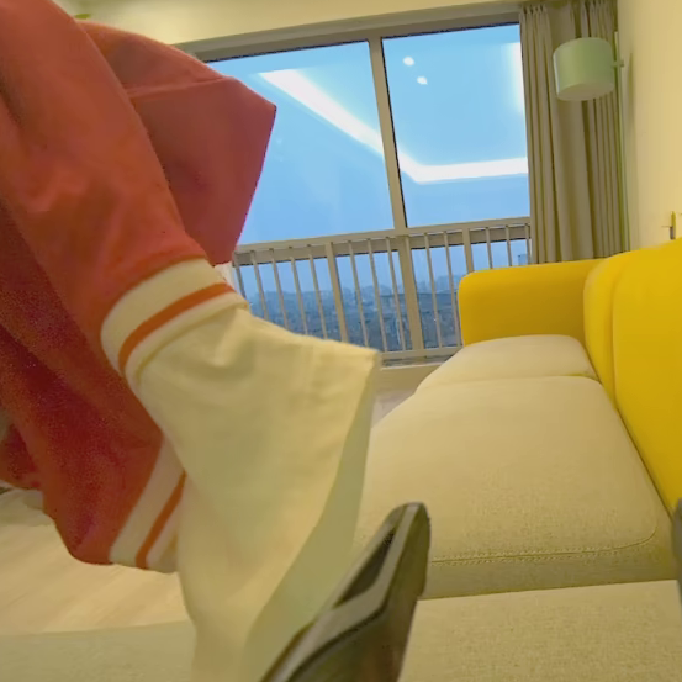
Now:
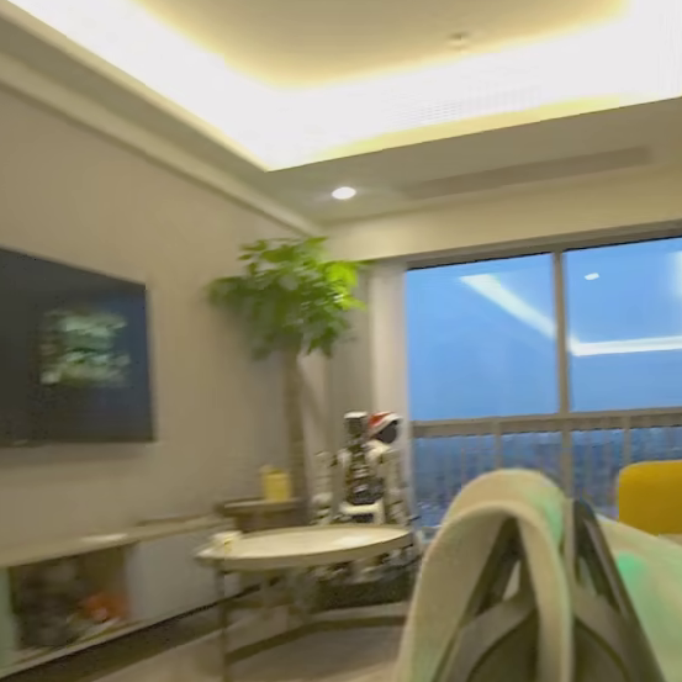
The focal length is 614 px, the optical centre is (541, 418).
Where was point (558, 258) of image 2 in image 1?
[375, 48]
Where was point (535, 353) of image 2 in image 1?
[363, 172]
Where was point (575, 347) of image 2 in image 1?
[407, 165]
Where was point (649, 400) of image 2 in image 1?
[487, 211]
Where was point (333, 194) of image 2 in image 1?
out of view
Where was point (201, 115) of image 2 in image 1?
out of view
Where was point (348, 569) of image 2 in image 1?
hidden
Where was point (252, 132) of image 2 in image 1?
out of view
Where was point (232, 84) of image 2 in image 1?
out of view
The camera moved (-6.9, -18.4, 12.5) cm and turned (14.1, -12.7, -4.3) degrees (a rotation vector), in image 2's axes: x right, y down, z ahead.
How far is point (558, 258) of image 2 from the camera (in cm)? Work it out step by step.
Same point in image 1: (375, 48)
Lens distortion: small
Without the rotation = (375, 48) rotated by (-14.1, 12.7, 4.3) degrees = (544, 233)
Shift in y = 233 − 258 = -25 px
Pixels from centre = 233 − 418 = -185 px
Depth = (focal length × move down − pixels from centre × move ahead) ÷ shift = (614 × (-18.4) − (-185) × 12.5) ÷ (-25) = (-11297.6 − (-2312.5)) ÷ (-25) = -8985.1 ÷ (-25) = 359.4 cm
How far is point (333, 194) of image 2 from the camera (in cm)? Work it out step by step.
Same point in image 1: out of view, so can't triangulate
Depth ≈ 349.3 cm
